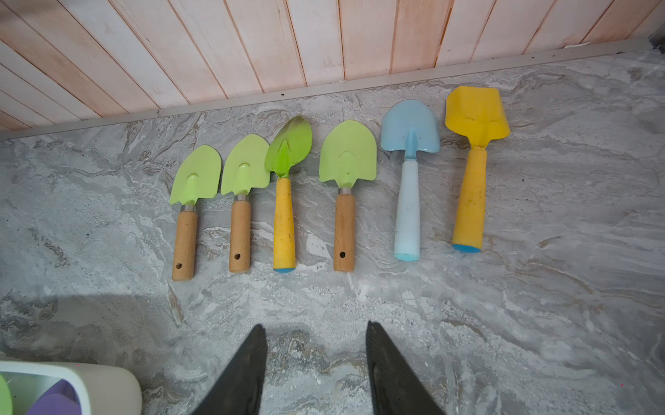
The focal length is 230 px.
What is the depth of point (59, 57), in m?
0.36
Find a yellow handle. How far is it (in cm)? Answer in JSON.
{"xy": [469, 223], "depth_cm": 22.8}
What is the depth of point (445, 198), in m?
0.27
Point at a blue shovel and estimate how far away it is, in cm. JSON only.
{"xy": [409, 126], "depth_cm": 28.3}
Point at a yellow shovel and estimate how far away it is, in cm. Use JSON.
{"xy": [474, 108], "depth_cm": 26.9}
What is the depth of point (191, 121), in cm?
38.3
